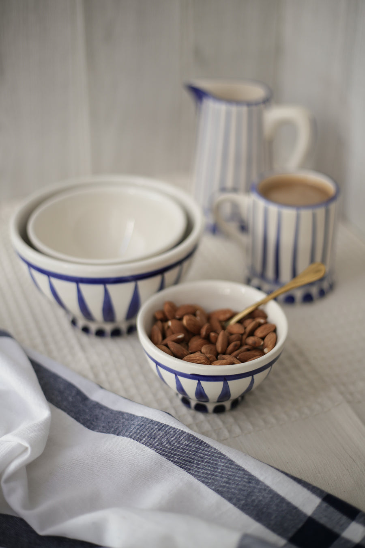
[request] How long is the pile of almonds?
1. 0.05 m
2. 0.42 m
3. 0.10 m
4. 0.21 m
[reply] 3. 0.10 m
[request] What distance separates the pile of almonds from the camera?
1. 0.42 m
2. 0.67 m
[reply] 2. 0.67 m
